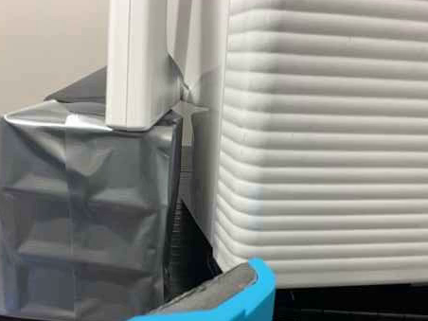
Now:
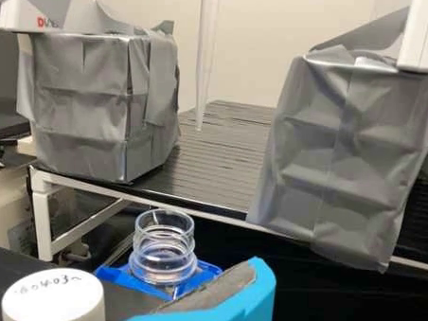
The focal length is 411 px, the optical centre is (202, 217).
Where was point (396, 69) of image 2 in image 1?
[109, 128]
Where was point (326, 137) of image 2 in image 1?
[57, 206]
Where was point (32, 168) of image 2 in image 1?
out of view
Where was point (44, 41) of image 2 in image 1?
out of view
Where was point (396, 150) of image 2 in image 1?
[134, 213]
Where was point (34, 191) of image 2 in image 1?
out of view
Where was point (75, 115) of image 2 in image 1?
out of view
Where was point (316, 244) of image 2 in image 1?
out of view
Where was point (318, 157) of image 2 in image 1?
[56, 229]
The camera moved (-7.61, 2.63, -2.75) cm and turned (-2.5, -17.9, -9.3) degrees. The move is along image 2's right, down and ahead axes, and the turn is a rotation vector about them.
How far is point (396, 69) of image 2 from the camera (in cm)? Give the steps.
In image 1: (109, 128)
Lens distortion: small
Corrected for the turn = (109, 128) rotated by (2.5, 17.9, 9.3) degrees = (255, 107)
Disparity in x = 255 - 396 = -141 px
Pixels from centre = 255 - 202 = 53 px
Depth = (focal length * move right - pixels from centre * move ahead) / disparity = (411 * (-7.61) - 53 * (-2.75)) / (-141) = (-3127.71 - (-145.75)) / (-141) = -2981.96 / (-141) = 21.1 cm
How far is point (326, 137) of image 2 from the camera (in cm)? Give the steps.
In image 1: (57, 206)
Lens distortion: small
Corrected for the turn = (57, 206) rotated by (2.5, 17.9, 9.3) degrees = (195, 177)
Disparity in x = 195 - 326 = -131 px
Pixels from centre = 195 - 202 = -7 px
Depth = (focal length * move right - pixels from centre * move ahead) / disparity = (411 * (-7.61) - (-7) * (-2.75)) / (-131) = (-3127.71 - 19.25) / (-131) = -3146.96 / (-131) = 24.0 cm
